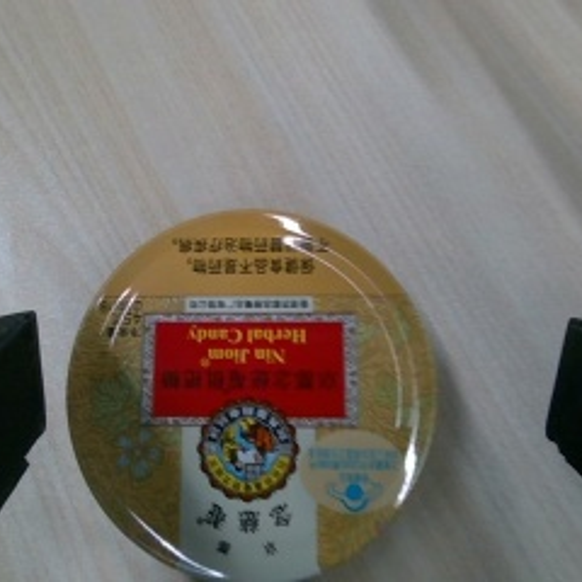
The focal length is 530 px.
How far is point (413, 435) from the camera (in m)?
0.097
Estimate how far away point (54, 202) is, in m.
0.133
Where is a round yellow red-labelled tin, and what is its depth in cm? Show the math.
Position in the image: (250, 379)
Edges: (69, 395), (435, 395)
Apparent size = 435 - 69 = 366 px
Actual size ≈ 6.9 cm
Depth = focal length × actual size / apparent size = 530 × 6.9 / 366 = 10.0 cm
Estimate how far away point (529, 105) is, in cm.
13.2
